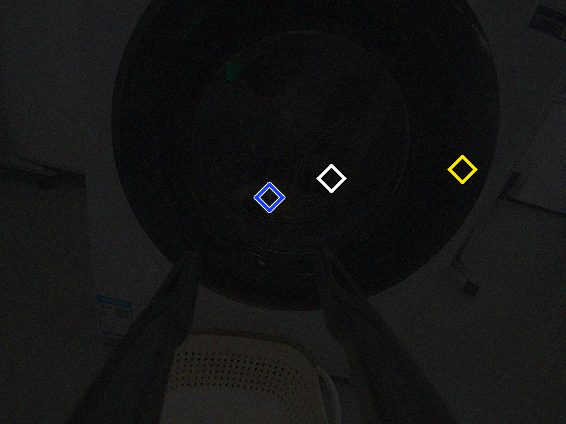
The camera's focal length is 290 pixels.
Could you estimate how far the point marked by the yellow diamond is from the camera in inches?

14.6 inches

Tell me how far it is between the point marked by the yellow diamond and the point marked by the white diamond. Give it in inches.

6.1 inches

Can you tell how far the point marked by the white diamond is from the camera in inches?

15.3 inches

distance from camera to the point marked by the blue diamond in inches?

15.3 inches

